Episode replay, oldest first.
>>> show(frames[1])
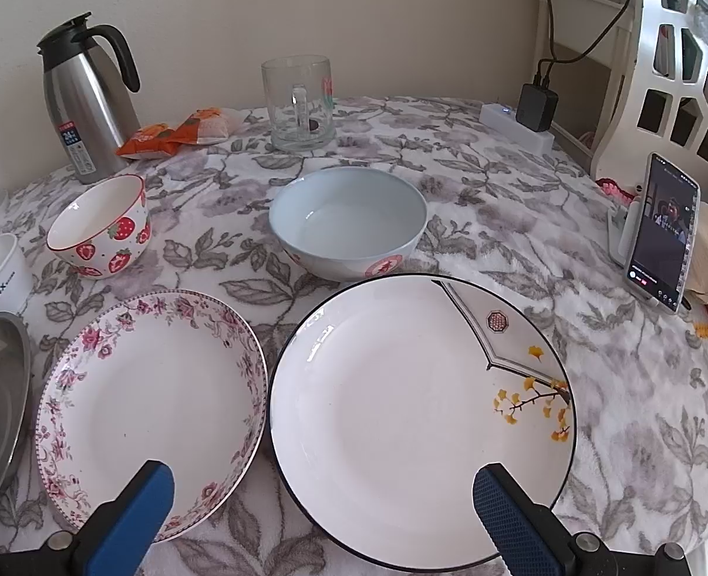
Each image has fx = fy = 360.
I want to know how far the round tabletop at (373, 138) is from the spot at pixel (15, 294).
46.5 cm
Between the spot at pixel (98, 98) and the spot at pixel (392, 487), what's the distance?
58.2 cm
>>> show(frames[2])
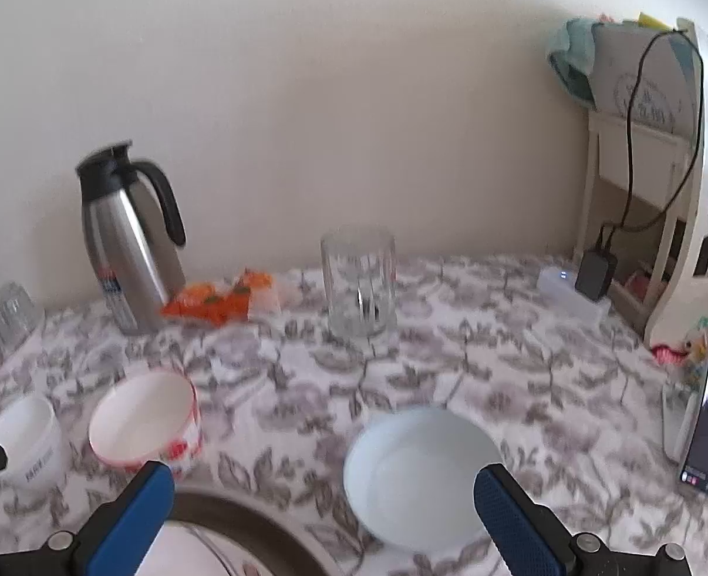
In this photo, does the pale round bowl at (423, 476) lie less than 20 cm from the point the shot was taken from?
no
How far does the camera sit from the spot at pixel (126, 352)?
42.7 cm
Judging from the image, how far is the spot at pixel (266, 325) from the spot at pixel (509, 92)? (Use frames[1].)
66.2 cm
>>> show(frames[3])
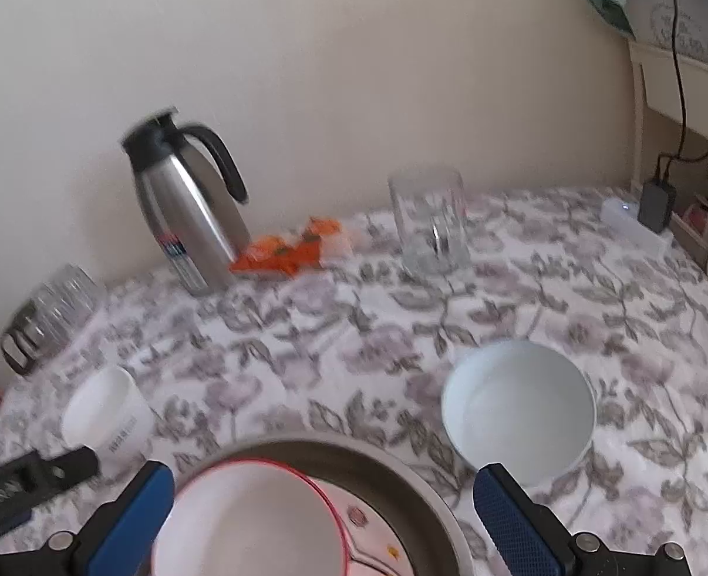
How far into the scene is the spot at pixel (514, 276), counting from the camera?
38.6 cm
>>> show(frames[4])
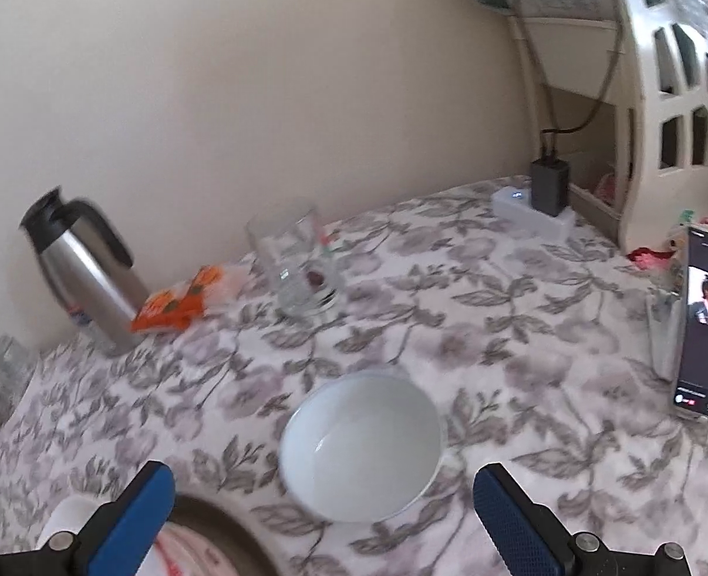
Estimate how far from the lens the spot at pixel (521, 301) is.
34.7 cm
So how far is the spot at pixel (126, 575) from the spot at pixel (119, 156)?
58.7 cm
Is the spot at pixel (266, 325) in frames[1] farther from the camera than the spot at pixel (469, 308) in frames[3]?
no
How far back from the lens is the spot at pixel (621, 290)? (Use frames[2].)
47.9 cm
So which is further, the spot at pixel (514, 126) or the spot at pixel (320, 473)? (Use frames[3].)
the spot at pixel (514, 126)
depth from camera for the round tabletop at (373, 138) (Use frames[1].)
44.0 cm
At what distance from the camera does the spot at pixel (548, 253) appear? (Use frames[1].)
30.5 cm
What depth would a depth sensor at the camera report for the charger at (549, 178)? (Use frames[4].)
37.4 cm
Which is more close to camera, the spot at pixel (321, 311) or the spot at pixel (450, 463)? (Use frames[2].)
the spot at pixel (450, 463)
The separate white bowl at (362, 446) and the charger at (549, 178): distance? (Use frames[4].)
36.2 cm
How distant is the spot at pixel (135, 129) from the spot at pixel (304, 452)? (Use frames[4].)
51.8 cm
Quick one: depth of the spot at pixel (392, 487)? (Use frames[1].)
17.7 cm
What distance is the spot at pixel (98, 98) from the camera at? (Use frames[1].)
37.1 cm
